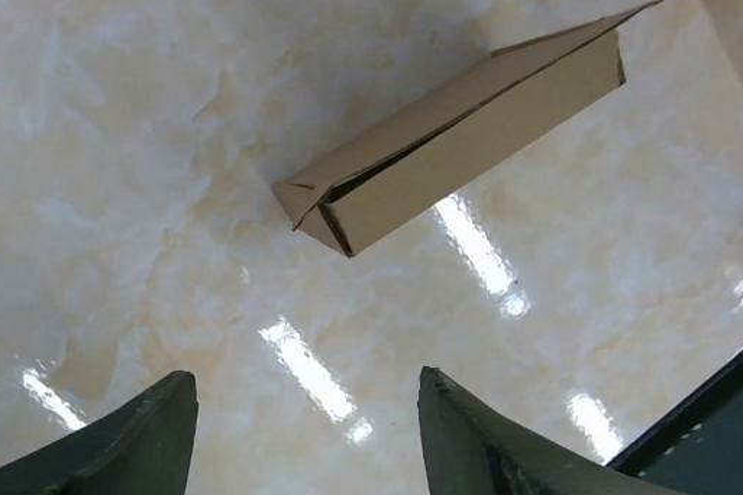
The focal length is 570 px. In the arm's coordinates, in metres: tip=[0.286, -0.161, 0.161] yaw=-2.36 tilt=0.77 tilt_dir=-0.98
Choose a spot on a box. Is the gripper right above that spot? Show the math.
Box: at (385, 177)
Spot straight below the gripper: (259, 317)
Gap right in the image ≈ 0.038 m
Gap up in the image ≈ 0.061 m
Image right, in the arm's axes = (cos(yaw), sin(yaw)) = (cos(-2.36), sin(-2.36)) = (-0.710, -0.704)
Image up, in the arm's axes = (-sin(yaw), cos(yaw)) = (0.704, -0.710)
Move = gap right · image right + gap up · image up = 0.038 · (-0.710, -0.704) + 0.061 · (0.704, -0.710) = (0.016, -0.070) m
Target = tip + move = (0.286, -0.161) + (0.016, -0.070) = (0.302, -0.231) m
Length of the move = √(0.016² + (-0.070)²) = 0.072 m
Lined up (within 0.02 m)? 0.072 ≥ 0.02, so no
